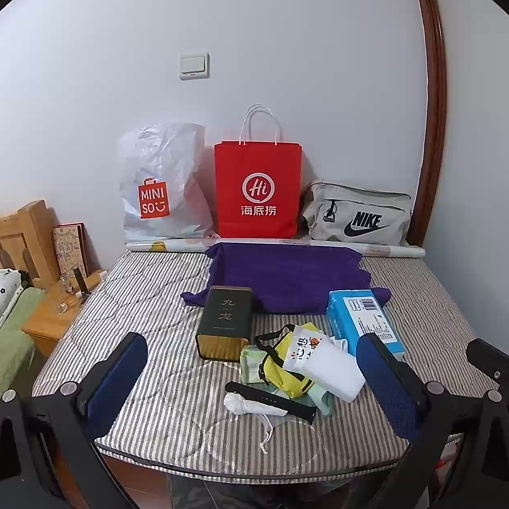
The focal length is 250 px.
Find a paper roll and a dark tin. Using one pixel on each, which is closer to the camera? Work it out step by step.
Paper roll: pixel (387, 249), depth ≈ 64.8 cm
Dark tin: pixel (224, 318), depth ≈ 37.1 cm
Compare the depths: 37.1 < 64.8
Closer: dark tin
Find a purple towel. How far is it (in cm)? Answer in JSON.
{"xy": [289, 278], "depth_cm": 56.0}
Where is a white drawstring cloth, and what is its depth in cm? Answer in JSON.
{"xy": [253, 406], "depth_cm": 29.4}
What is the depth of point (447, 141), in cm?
57.4
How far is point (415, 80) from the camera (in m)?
0.539
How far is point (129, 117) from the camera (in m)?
0.619
